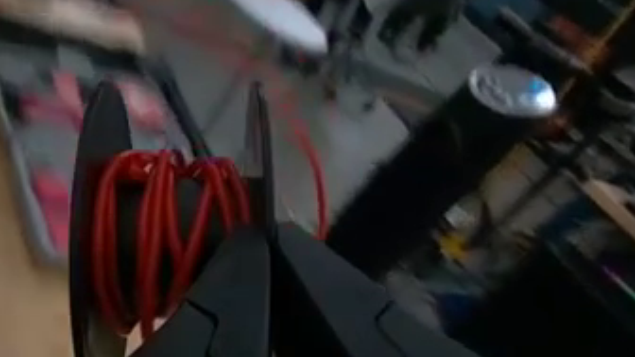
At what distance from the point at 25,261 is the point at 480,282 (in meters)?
2.313

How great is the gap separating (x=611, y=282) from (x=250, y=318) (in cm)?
221.9

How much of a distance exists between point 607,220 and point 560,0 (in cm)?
90.4

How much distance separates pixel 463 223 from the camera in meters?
2.671

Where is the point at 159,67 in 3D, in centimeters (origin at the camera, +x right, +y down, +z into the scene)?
(-19.6, -13.8, 73.4)

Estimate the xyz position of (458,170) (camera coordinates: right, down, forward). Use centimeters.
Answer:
(20.8, -1.3, 99.2)

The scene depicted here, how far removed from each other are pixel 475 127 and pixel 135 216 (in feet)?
2.911

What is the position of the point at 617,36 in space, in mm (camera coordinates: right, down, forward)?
(1059, -517, 2401)

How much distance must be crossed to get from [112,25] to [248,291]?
74.7cm

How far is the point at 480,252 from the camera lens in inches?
106.61

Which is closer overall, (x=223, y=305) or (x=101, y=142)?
(x=223, y=305)

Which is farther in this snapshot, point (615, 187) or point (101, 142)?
point (615, 187)

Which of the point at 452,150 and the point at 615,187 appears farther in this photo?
the point at 615,187

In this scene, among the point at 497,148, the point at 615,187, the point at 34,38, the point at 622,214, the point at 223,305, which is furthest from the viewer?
the point at 615,187

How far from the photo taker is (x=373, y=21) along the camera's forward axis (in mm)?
3655

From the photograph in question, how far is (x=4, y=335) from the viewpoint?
1.198 ft

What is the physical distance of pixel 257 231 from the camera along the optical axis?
0.326 feet

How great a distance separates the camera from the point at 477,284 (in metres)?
2.541

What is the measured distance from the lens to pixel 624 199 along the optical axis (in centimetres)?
228.8

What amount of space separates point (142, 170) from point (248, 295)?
0.055m

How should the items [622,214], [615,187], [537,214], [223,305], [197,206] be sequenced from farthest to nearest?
[537,214]
[615,187]
[622,214]
[197,206]
[223,305]

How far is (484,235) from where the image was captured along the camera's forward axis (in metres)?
2.761

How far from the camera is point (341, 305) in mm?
75
